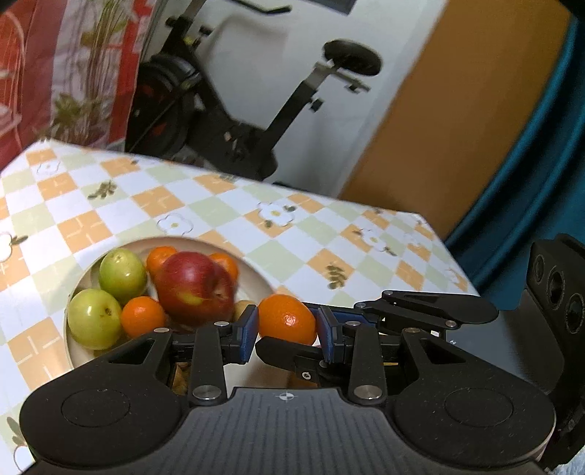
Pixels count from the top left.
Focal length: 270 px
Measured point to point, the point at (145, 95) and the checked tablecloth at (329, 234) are 1010 mm apart.
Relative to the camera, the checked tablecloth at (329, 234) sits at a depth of 420 mm.
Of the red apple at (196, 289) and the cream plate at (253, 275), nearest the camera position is the red apple.
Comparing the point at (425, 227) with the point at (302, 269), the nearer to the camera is the point at (302, 269).
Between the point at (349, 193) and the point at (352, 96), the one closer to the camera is the point at (349, 193).
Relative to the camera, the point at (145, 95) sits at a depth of 892 mm.
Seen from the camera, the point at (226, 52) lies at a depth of 1004 mm.
